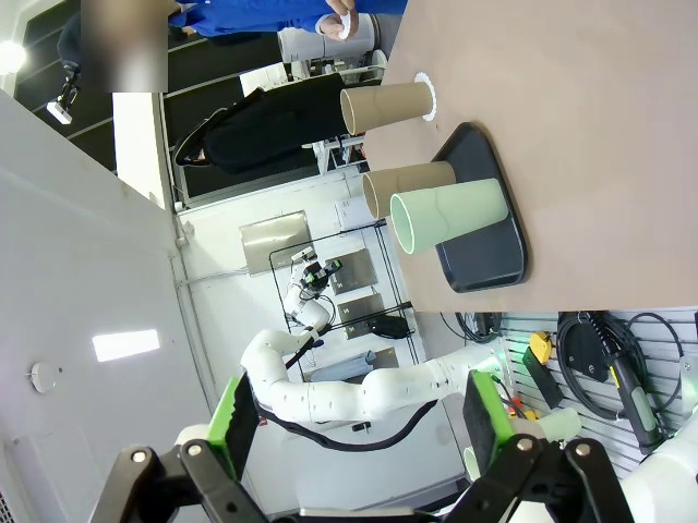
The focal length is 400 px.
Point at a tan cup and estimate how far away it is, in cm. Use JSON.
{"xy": [382, 184], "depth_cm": 65.4}
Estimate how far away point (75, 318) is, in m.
1.937
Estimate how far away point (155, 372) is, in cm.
280.9
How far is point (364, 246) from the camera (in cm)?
435.7
